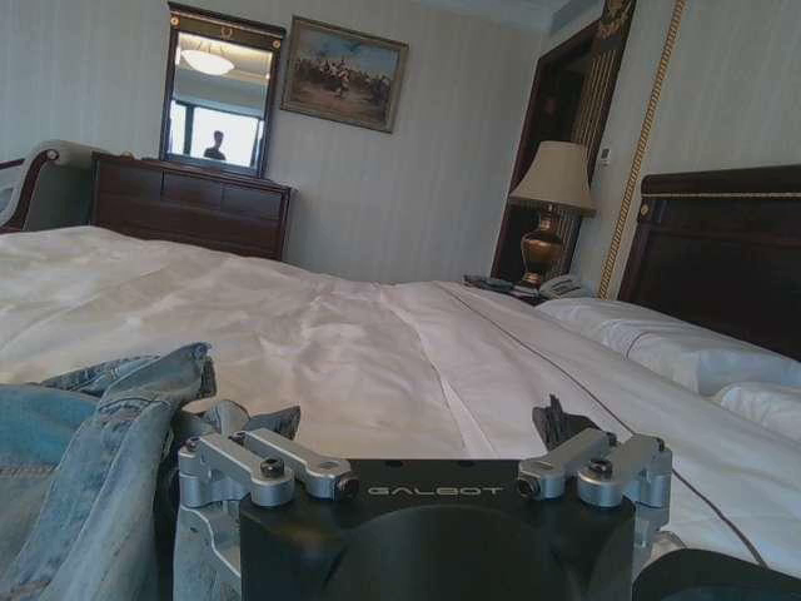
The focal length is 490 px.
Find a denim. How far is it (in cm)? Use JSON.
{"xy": [84, 432], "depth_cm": 35.6}
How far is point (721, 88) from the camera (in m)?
1.761
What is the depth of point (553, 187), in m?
2.309
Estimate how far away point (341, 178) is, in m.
3.552
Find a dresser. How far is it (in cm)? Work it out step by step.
Location: (145, 199)
Edges: (95, 190), (286, 222)
Size in pixels = sqrt((286 - 95)**2 + (222 - 190)**2) = 194 px
Physical size ~ 114.1 cm
Depth = focal length * physical size / size in pixels = 490 * 114.1 / 194 = 288.2 cm
